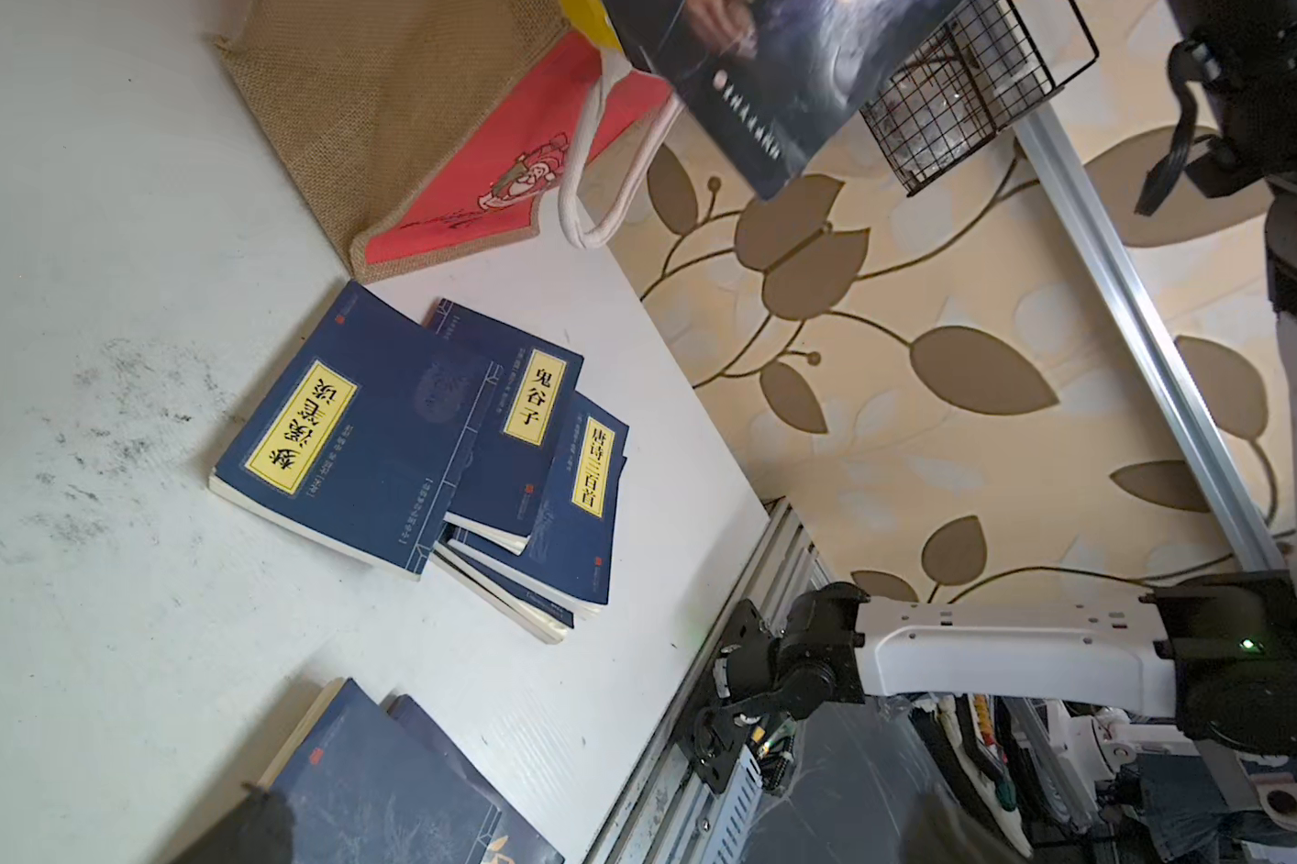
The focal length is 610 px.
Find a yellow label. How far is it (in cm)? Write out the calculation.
Location: (303, 426)
Opposite edges: (267, 481), (338, 374)
Size in the image = √((338 − 267)² + (481 − 374)²) = 128 px
True size ≈ 8.5 cm
Distance = focal length × true size ÷ size in the image = 610 × 8.5 ÷ 128 = 40.5 cm
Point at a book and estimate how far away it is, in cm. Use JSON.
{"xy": [346, 461], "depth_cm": 38.8}
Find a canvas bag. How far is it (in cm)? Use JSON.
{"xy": [413, 68], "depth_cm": 39.6}
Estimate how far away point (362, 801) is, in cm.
32.2
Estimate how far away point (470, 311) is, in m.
0.518
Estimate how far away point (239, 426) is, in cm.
37.1
